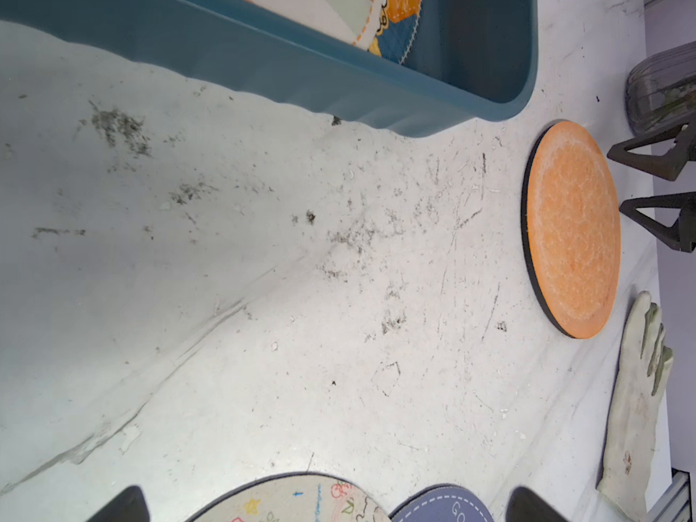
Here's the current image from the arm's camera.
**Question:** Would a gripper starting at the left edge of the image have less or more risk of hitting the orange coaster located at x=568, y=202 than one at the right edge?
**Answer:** Less.

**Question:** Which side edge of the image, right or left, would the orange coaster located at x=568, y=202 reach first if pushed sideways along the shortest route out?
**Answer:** Right.

